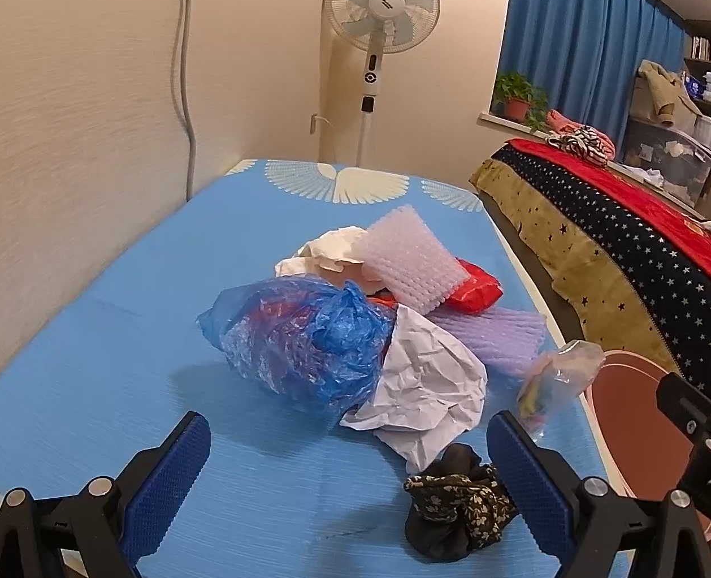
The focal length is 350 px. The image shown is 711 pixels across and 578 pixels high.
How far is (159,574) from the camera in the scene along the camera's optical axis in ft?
0.342

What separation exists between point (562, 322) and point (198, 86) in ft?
2.547

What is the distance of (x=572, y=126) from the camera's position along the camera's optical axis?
61.41 inches

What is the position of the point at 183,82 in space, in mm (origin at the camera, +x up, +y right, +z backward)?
(276, -221, -358)

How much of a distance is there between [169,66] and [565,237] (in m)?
0.785

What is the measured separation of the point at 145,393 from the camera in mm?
194

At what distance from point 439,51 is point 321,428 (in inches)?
66.22

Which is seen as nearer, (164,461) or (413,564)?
(164,461)

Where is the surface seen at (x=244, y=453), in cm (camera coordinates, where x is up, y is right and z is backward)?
(-9.3, -6.4, -17.6)

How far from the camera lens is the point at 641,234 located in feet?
1.404

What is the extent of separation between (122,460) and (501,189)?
1.194m

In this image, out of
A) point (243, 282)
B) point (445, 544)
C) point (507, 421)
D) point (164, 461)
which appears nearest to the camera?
point (164, 461)

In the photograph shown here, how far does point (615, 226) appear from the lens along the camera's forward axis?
0.497 metres

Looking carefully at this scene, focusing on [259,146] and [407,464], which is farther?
[259,146]

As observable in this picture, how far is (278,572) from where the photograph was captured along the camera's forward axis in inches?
4.76

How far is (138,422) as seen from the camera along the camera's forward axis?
0.175 m

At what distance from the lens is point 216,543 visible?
0.127 metres

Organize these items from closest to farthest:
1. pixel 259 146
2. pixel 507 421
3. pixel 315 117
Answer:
1. pixel 507 421
2. pixel 259 146
3. pixel 315 117

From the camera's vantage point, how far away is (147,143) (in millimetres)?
335

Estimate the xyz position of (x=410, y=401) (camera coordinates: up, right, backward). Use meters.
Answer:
(-0.066, 0.032, -0.197)

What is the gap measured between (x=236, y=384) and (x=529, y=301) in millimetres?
297

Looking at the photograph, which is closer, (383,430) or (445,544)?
(445,544)

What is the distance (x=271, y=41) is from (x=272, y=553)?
86.5 cm
